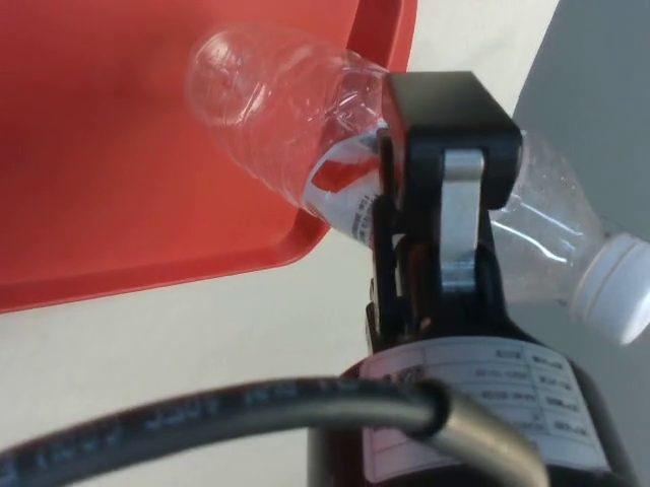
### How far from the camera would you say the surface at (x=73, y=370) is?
40.1 cm

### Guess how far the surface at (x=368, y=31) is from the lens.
37.8 cm

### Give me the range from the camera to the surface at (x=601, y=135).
98.2 cm

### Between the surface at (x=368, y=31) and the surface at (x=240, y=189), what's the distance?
12.6 cm

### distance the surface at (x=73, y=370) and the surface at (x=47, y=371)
1.7 cm

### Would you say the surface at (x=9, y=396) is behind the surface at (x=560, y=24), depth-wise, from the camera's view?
no

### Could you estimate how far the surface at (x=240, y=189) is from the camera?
40.1 cm

